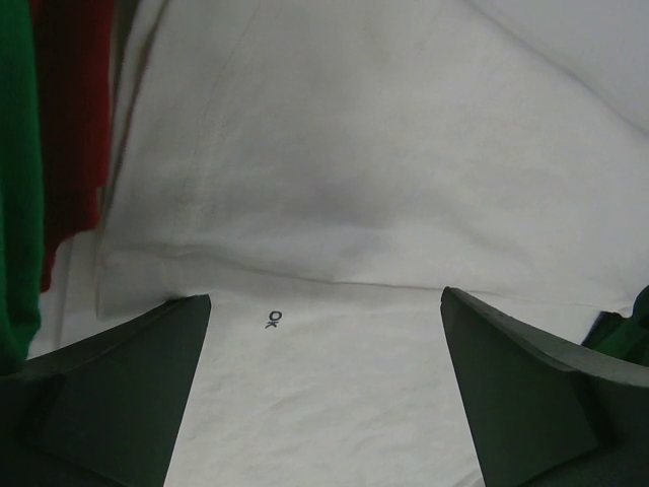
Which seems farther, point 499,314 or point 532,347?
point 499,314

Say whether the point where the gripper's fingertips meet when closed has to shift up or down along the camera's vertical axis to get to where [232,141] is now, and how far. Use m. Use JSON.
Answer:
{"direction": "up", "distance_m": 0.051}

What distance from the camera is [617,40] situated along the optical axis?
0.186 m

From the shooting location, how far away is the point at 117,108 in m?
0.108

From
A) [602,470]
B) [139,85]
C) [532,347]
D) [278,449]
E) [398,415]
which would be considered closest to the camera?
[602,470]

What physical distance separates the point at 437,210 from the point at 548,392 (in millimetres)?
113

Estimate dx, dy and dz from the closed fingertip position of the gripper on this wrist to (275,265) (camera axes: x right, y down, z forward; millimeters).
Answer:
(-16, -12, 4)

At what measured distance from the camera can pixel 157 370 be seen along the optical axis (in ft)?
0.351

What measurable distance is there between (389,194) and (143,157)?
92 mm

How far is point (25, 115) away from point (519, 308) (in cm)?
26.7

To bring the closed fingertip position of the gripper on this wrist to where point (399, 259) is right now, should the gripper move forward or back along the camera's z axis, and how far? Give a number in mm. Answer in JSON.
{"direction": "forward", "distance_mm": 33}

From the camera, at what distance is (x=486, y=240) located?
207 mm

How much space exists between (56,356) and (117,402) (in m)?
0.016

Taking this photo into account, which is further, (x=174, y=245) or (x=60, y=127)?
(x=174, y=245)

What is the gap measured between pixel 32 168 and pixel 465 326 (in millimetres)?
128

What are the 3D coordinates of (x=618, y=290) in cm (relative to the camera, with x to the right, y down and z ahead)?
(23.9, 3.2, 31.4)

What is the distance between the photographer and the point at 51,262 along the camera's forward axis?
11.6 centimetres

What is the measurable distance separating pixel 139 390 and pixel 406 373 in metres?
0.164

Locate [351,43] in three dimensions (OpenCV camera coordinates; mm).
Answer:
(10, -67, 128)

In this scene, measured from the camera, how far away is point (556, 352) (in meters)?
0.084

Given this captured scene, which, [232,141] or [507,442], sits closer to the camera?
[507,442]

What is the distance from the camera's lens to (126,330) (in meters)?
0.101

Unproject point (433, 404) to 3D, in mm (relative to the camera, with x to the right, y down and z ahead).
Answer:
(74, 101, 260)

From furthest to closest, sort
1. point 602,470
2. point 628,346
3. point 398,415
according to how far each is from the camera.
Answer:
point 628,346 > point 398,415 > point 602,470

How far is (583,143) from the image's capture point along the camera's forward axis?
20.4 centimetres

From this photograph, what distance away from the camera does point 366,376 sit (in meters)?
0.210

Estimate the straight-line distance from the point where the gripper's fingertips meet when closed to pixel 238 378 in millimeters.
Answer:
53
